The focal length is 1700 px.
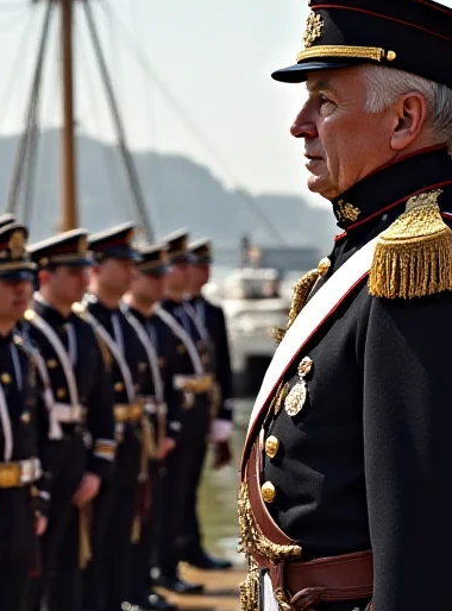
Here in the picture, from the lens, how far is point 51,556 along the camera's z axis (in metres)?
7.88

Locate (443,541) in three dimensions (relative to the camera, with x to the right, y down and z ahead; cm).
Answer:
(33, 36, 260)

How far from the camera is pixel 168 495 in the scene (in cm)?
1101

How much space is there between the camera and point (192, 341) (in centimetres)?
1095

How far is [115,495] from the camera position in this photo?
933 centimetres

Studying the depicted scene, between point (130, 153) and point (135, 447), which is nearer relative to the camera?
point (135, 447)

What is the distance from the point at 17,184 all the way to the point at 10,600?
28003 mm

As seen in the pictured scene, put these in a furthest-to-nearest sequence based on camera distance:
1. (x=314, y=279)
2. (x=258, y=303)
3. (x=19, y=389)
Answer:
(x=258, y=303), (x=19, y=389), (x=314, y=279)

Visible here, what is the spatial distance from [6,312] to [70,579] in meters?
2.11

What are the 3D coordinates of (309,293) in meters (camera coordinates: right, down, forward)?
(0.16, -0.02, 3.24)

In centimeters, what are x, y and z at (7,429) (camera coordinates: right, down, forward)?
(-86, 49, 670)

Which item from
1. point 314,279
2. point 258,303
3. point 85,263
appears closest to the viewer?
point 314,279

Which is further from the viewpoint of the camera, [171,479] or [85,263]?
[171,479]

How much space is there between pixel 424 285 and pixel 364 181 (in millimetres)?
340

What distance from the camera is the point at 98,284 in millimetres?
9319

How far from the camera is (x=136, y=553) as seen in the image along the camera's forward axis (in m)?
10.0

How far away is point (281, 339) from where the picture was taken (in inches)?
129

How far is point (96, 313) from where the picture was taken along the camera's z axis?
9282 millimetres

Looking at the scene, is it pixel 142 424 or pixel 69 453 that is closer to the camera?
pixel 69 453

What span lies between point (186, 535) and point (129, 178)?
27810 millimetres

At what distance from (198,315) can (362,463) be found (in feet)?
28.3

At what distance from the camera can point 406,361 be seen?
8.70 feet

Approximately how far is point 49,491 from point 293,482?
4949mm
